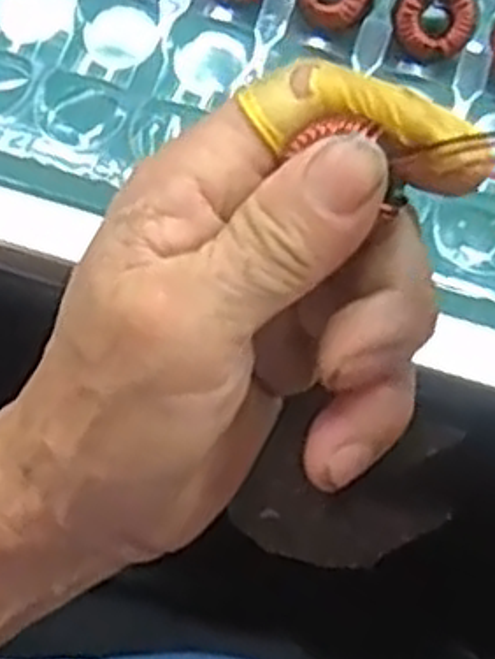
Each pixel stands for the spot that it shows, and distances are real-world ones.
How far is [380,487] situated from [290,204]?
0.827m

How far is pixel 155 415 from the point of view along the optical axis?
0.222 metres

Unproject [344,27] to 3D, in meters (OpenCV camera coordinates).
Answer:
(0.033, -0.102, 0.358)

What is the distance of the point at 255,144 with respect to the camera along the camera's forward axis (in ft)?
0.774

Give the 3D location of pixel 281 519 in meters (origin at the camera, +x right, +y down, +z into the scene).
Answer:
(0.031, 0.177, 1.056)

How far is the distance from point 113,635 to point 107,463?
26.6cm

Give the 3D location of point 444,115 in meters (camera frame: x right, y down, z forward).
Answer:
(0.043, -0.047, 0.234)

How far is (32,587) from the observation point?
10.34 inches

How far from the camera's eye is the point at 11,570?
10.13 inches

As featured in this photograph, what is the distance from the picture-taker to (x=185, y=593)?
0.494m

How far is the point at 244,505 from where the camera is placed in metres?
1.062

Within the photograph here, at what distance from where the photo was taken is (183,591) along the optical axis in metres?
0.494

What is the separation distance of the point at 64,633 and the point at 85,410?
265mm

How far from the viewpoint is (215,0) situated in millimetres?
360

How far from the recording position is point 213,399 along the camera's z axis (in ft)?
0.746

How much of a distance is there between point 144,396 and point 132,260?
2.9cm
